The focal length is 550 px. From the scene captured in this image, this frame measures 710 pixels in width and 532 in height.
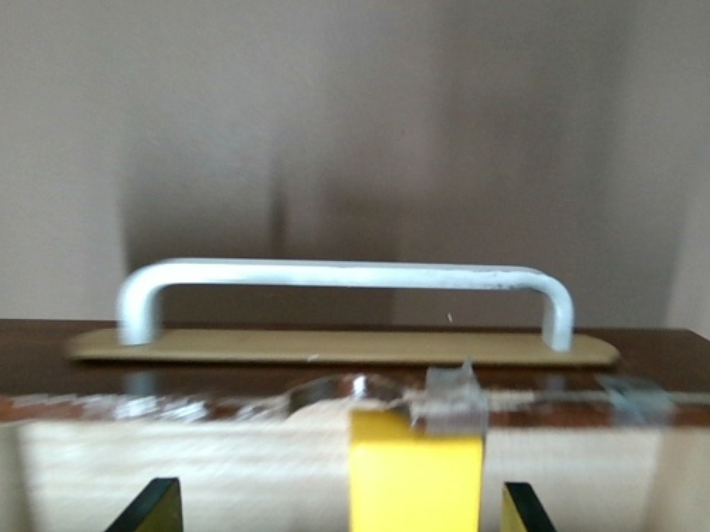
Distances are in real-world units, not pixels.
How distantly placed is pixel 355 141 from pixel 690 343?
21.2 cm

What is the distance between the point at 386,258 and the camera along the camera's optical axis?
1.162 ft

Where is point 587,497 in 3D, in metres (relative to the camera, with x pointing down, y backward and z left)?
(0.121, -0.273, -0.122)

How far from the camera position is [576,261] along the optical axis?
35.4 cm

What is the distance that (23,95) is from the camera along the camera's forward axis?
0.330 meters

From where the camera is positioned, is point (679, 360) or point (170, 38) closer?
point (679, 360)

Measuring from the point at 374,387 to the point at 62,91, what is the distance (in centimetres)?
26.5

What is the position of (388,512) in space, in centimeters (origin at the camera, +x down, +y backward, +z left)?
(9.7, -20.7, -1.3)

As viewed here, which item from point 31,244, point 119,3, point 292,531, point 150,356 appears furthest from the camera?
point 31,244

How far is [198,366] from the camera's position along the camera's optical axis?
0.197 meters

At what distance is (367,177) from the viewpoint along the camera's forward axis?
0.342 meters

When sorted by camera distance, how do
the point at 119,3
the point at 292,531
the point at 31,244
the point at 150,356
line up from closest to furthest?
1. the point at 150,356
2. the point at 292,531
3. the point at 119,3
4. the point at 31,244

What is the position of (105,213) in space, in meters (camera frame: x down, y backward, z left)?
(-0.032, -0.347, 0.154)

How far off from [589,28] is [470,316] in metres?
0.189

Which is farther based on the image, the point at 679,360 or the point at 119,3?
the point at 119,3

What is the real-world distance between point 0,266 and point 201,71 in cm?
17.8

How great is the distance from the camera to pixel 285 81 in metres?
0.328

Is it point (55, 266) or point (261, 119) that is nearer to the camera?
point (261, 119)

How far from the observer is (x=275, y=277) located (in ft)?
0.650

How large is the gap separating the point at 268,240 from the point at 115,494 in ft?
0.544

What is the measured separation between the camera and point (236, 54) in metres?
0.324

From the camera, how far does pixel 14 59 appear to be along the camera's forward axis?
0.325m

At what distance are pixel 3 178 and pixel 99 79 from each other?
8.6 centimetres
